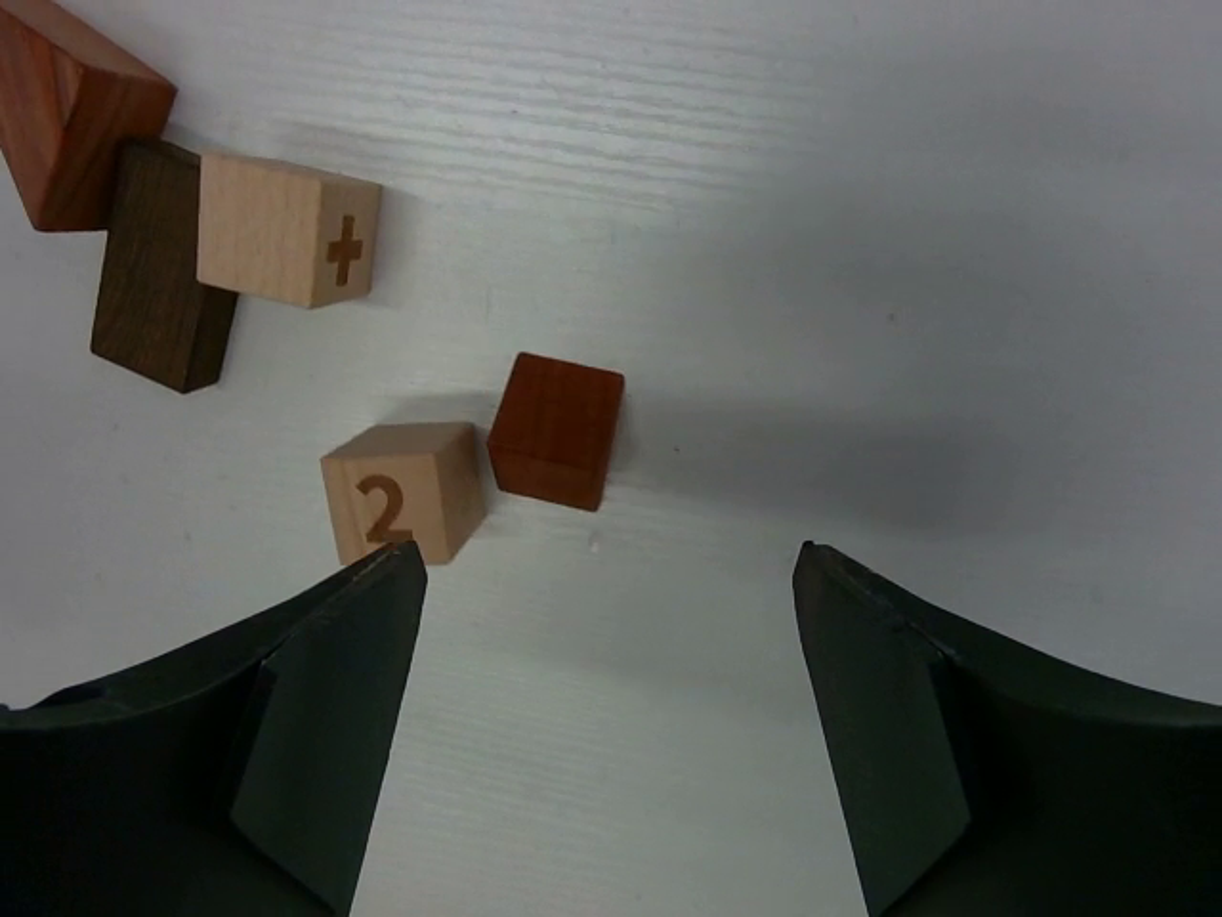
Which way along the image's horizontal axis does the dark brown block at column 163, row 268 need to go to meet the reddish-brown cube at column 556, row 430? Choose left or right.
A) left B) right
B
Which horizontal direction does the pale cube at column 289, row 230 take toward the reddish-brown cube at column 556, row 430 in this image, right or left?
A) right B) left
A
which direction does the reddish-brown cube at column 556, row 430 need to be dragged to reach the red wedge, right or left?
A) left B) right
A
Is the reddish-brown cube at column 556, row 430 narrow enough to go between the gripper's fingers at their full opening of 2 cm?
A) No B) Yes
A
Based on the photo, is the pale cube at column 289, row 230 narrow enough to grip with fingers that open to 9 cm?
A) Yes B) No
A
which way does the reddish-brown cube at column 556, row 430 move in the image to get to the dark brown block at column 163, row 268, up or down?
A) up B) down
A
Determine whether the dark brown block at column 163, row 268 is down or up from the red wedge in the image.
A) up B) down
B
